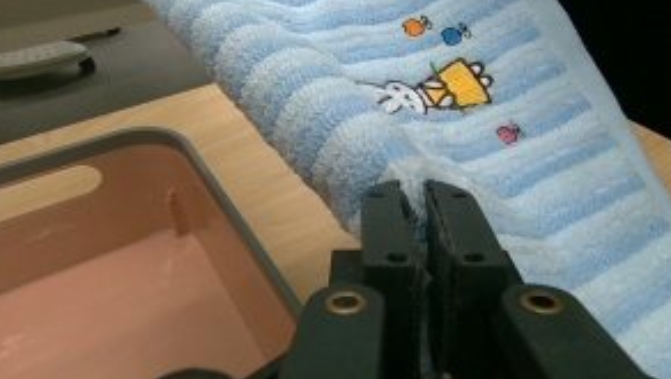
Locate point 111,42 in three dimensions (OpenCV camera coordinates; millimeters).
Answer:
(-866, -571, 1983)

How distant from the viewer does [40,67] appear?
5.571ft

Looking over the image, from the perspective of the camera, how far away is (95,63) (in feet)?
6.057

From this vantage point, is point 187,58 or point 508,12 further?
point 187,58

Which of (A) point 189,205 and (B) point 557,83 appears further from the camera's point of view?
(A) point 189,205

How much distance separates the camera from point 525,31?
0.199 meters

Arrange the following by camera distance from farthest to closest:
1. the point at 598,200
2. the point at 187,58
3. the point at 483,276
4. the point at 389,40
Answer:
the point at 187,58, the point at 389,40, the point at 598,200, the point at 483,276

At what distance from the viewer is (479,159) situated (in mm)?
178

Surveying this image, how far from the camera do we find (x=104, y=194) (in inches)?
13.31

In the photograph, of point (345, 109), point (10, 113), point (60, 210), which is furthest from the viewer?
point (10, 113)

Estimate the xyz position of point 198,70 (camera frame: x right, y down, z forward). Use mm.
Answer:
(-482, -424, 1803)

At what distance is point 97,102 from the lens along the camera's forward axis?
164.1 centimetres

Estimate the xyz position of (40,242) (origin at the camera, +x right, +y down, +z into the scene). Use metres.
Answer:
(-0.192, 0.035, 0.333)

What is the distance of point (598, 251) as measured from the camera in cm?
16.9

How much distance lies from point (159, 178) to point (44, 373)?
0.134 metres

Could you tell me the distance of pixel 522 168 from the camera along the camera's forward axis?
178 millimetres

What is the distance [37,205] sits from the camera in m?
0.415

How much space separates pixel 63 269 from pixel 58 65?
1638 mm

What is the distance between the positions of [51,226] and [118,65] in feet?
5.502

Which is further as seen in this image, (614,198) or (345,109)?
(614,198)

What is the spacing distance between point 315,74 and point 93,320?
25.4cm

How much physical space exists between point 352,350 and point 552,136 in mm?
152

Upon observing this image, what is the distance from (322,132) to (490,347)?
7.5cm
